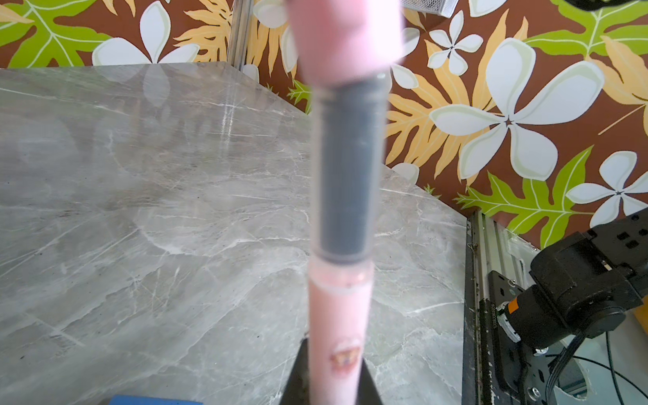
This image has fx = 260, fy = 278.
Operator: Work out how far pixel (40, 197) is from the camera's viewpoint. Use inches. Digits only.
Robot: 10.4
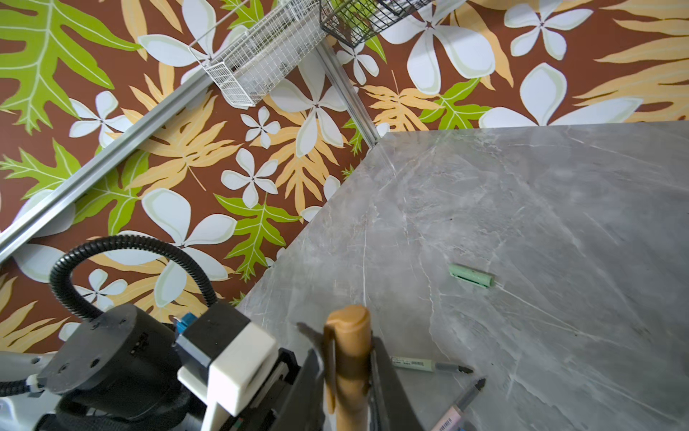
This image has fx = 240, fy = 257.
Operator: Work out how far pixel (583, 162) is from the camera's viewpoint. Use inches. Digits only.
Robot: 13.6
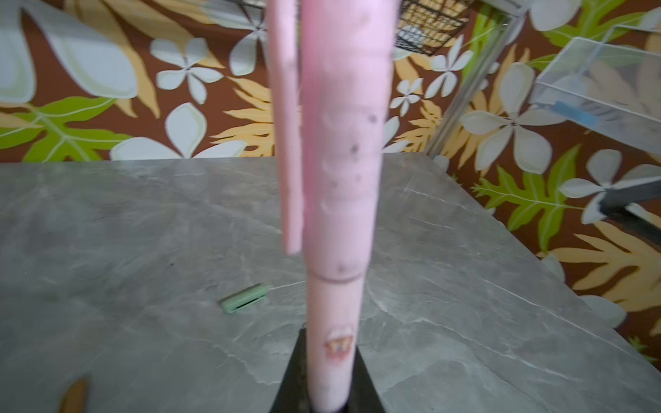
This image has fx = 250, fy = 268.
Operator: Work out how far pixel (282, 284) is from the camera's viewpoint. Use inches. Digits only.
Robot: 13.9
